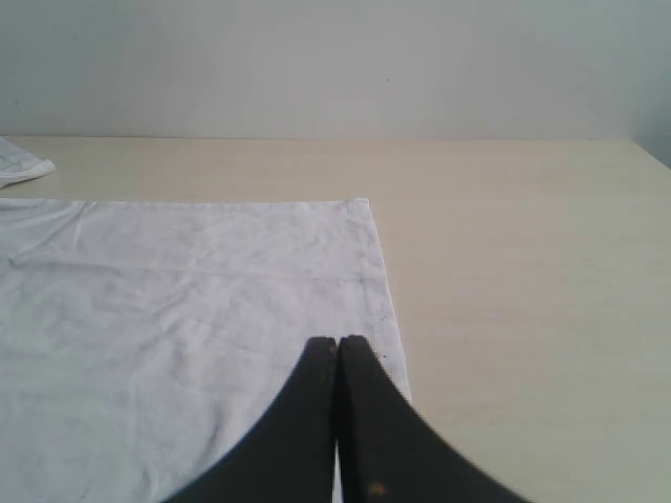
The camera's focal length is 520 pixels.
<question>Say whether the cloth near (157, 320) is left of the gripper. (Y/N)</question>
<answer>Y</answer>
<question>How far in front of the tool tip does the cloth near (157, 320) sit along the gripper's pointing direction, ignoring sideways offset?</question>
<answer>24.2cm</answer>
